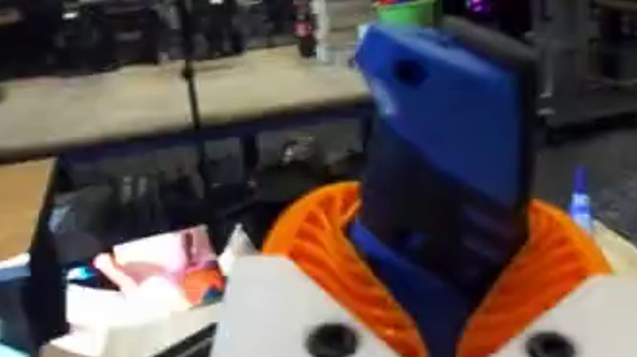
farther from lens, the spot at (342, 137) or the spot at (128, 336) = spot at (342, 137)
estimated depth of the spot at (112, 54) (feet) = 11
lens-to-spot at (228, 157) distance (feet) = 12
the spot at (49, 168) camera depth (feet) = 6
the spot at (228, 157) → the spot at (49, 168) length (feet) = 5
